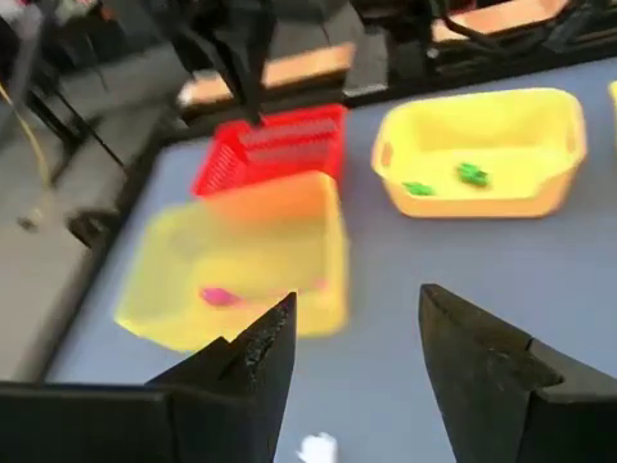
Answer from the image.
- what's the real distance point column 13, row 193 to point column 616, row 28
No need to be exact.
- 3090 mm.
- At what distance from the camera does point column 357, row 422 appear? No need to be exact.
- 282 mm.
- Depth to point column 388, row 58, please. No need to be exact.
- 504 mm.
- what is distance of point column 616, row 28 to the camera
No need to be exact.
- 431 mm.
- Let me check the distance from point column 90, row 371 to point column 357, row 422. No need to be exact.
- 263 mm.
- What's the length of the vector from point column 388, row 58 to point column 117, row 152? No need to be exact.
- 2356 mm.
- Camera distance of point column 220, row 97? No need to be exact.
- 633 mm.
